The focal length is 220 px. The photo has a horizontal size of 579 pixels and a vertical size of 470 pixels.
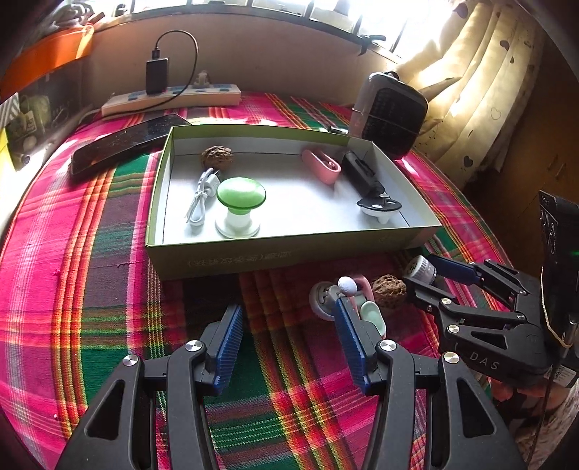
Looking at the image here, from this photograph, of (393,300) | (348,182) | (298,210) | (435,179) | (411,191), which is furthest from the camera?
(435,179)

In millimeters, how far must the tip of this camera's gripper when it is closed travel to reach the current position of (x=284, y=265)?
28

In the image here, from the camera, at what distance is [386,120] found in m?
0.268

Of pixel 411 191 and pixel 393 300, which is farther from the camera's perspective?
pixel 411 191

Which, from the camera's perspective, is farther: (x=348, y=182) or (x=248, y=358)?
(x=348, y=182)

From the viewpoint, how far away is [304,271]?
0.505 ft

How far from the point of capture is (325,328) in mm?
132

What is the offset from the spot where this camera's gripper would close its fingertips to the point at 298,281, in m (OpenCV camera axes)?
(0.007, -0.010, 0.018)

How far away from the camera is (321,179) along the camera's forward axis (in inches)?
8.77

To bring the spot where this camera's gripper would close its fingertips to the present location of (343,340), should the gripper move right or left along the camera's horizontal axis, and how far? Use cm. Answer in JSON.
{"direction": "right", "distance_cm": 2.6}

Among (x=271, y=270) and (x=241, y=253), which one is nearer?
(x=241, y=253)

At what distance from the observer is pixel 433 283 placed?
18.1 cm

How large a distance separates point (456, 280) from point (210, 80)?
0.575m

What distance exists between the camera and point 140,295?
0.113m

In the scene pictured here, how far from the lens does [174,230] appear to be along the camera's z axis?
0.475 ft

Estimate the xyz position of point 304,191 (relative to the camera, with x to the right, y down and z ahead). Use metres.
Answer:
(0.015, -0.051, 0.208)

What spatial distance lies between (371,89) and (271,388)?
349 millimetres

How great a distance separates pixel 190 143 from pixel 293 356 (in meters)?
0.209

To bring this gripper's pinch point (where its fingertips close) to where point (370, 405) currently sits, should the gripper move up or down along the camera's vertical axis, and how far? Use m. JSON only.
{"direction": "down", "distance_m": 0.064}

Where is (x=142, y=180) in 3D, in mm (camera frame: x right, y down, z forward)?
(-137, -61, 170)

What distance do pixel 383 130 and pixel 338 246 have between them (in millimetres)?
244

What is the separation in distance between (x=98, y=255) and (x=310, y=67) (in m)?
0.573

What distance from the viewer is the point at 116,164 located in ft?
0.567

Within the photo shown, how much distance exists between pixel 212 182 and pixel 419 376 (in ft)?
0.595

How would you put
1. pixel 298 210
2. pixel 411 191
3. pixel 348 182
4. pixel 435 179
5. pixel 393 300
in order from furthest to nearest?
pixel 435 179 → pixel 348 182 → pixel 411 191 → pixel 298 210 → pixel 393 300

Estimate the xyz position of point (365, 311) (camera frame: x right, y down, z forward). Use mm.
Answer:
(45, 39, 121)

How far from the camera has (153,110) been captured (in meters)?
0.271
